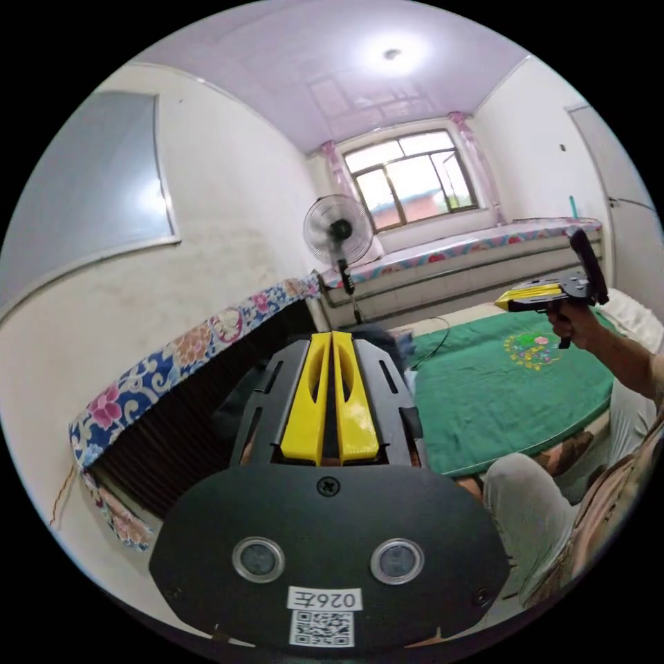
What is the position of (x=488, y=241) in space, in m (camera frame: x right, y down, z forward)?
(1.446, -0.912, 1.372)

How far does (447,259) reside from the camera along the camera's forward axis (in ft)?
5.18

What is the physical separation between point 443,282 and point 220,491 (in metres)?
2.05

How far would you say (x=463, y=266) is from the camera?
156.4 cm

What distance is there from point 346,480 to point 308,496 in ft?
0.04

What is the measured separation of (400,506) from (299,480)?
3.0cm

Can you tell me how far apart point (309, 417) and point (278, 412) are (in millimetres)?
13

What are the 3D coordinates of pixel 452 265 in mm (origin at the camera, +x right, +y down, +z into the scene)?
(1109, -686, 1589)

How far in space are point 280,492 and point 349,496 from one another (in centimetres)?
2.0

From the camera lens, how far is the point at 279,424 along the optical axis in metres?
0.07

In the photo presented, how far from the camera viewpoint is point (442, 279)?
1.68 metres

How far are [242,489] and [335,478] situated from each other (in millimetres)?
28

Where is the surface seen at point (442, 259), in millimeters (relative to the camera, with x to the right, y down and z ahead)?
(996, -735, 1586)

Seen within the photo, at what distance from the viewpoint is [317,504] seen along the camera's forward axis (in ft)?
0.14

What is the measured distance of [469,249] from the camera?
1.47 metres

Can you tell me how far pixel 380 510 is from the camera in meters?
0.04

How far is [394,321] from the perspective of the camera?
1.91 meters

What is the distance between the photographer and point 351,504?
0.04 metres
